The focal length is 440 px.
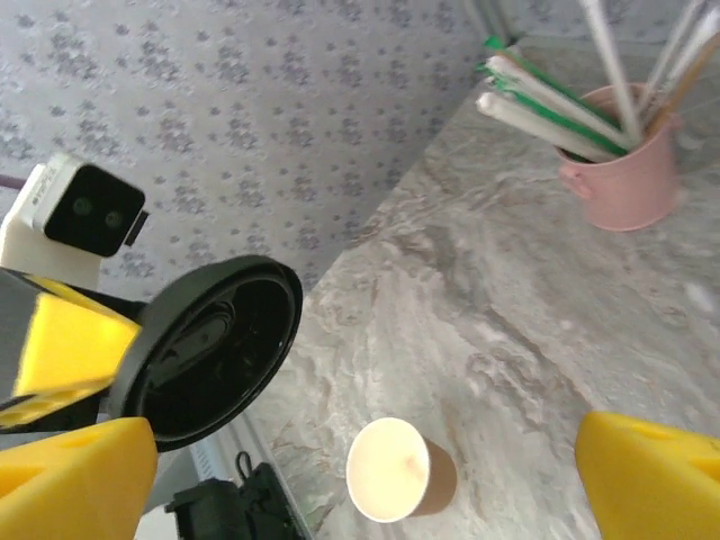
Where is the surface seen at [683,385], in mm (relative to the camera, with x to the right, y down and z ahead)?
(272, 97, 367)

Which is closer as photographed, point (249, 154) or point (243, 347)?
point (243, 347)

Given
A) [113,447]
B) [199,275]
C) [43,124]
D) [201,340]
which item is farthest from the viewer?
[43,124]

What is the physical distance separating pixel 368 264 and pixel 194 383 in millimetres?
478

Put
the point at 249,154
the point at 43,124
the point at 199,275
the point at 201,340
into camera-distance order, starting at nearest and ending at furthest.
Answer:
the point at 199,275 → the point at 201,340 → the point at 43,124 → the point at 249,154

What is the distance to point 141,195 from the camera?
238mm

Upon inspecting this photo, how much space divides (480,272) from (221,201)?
14.74 inches

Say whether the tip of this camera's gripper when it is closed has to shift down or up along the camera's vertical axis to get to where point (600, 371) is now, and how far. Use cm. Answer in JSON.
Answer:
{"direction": "down", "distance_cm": 6.0}

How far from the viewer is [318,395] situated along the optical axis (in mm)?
603

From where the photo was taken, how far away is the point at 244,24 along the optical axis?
21.47 inches

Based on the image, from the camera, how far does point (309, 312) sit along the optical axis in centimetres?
69.4

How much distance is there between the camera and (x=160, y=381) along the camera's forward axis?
0.581 feet

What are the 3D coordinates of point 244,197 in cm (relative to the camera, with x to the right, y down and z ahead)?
(-17.2, -10.8, 64.6)

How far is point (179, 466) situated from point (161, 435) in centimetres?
63.8

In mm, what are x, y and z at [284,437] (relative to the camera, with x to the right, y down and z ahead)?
(-107, 230, 605)

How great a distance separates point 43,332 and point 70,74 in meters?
0.460

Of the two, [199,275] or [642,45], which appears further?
[642,45]

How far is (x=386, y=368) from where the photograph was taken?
0.556m

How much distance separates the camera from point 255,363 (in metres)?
0.214

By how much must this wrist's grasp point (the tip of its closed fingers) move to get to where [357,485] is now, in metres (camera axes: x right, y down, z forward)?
(-0.005, 0.165, 0.314)

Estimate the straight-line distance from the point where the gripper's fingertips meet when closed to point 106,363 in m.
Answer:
0.106

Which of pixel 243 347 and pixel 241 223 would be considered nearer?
pixel 243 347

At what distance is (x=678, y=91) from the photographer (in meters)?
0.334

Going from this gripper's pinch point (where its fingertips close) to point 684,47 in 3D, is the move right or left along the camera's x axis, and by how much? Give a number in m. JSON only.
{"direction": "right", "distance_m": 0.236}

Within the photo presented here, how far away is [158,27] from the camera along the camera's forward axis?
19.72 inches

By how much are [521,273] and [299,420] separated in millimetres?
350
